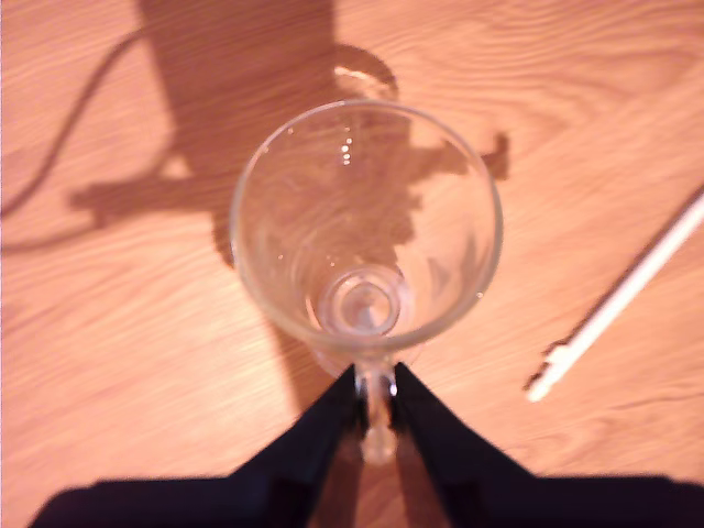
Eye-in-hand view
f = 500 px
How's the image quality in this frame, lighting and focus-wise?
Warm, bright lighting with strong shadows, and the image is a bit soft and grainy.
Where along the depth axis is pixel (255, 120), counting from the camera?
About 226 millimeters.
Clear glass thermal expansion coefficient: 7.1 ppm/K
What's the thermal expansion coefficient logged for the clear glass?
7.1 ppm/K
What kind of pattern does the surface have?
Wood grain
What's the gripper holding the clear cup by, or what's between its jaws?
The cup's clear handle
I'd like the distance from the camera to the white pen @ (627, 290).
About 254 millimeters.
